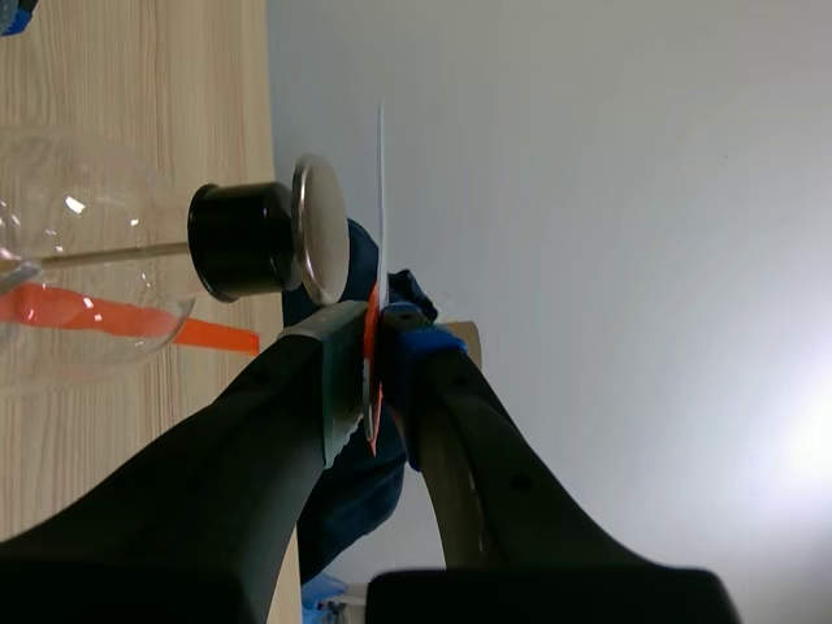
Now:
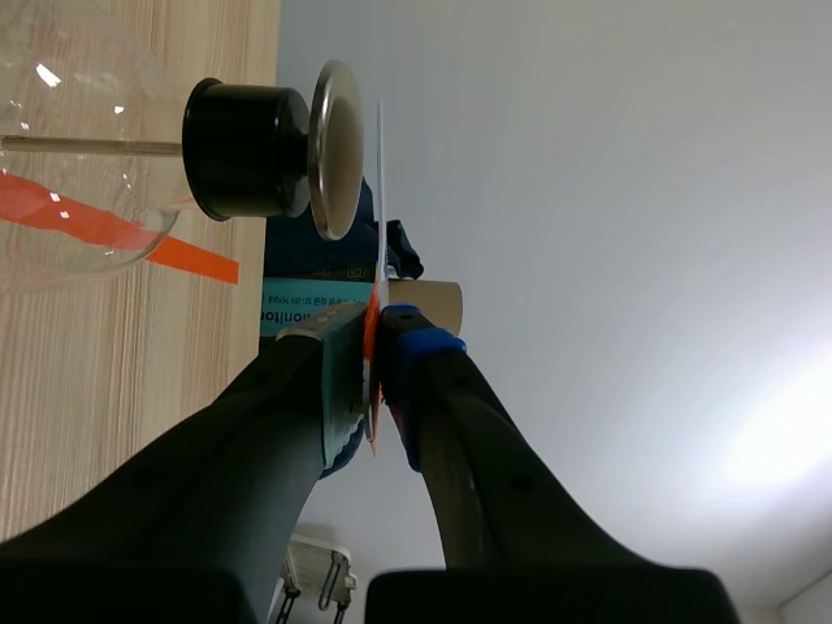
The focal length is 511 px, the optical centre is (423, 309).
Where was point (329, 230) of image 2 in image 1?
[323, 294]
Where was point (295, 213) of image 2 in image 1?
[293, 287]
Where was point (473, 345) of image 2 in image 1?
[502, 379]
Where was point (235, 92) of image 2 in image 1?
[229, 193]
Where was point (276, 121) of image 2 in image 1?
[264, 211]
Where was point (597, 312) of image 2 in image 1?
[619, 328]
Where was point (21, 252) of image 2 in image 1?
[63, 353]
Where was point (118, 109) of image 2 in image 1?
[134, 222]
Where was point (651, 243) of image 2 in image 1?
[661, 252]
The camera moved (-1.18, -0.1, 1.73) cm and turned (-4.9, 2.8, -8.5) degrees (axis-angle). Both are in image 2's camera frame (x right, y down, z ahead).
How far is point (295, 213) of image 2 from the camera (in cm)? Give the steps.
Same point in image 1: (293, 287)
Lens distortion: small
Corrected for the turn = (293, 287) rotated by (4.9, -2.8, 8.5) degrees = (273, 221)
Disparity in x = 273 - 295 = -22 px
Pixels from centre = 273 - 423 = -150 px
Depth = (focal length * move right - pixels from centre * move ahead) / disparity = (511 * (-1.18) - (-150) * 1.73) / (-22) = (-602.98 - (-259.5)) / (-22) = -343.48 / (-22) = 15.6 cm
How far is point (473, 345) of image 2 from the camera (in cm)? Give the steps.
Same point in image 1: (502, 379)
Lens distortion: small
Corrected for the turn = (502, 379) rotated by (4.9, -2.8, 8.5) degrees = (468, 344)
Disparity in x = 468 - 473 = -5 px, too small to triangulate
Depth ≈ 125.0 cm
